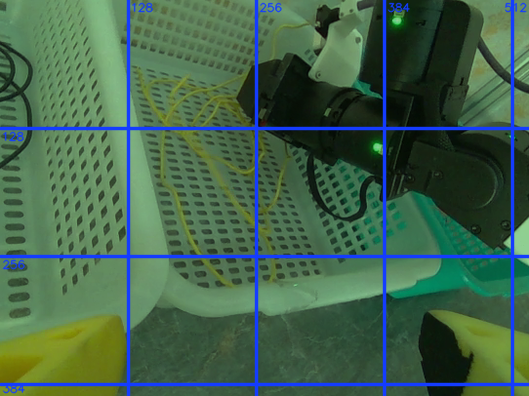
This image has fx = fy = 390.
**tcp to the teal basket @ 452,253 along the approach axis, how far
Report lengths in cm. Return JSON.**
{"result_cm": 20.7}

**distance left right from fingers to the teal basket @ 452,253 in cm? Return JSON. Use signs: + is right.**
{"right_cm": 15.6}

